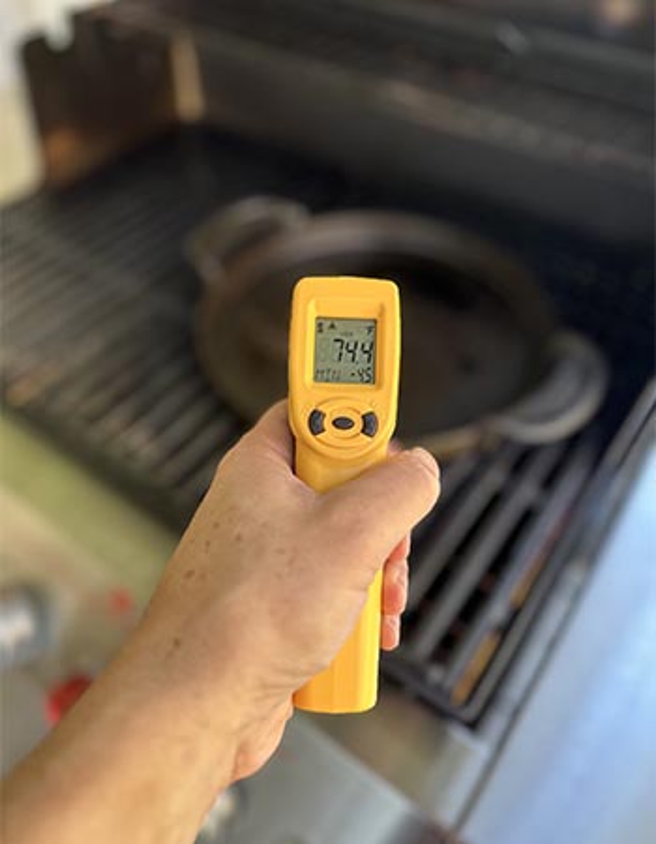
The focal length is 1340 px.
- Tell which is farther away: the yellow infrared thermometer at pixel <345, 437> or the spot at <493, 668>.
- the spot at <493, 668>
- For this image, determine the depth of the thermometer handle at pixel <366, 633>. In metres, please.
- 0.530m
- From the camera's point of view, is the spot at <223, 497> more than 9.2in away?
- yes
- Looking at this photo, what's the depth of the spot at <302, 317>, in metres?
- 0.536m
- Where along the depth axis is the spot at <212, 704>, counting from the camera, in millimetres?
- 493mm
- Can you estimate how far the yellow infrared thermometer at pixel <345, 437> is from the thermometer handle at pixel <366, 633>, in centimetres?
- 7.8cm
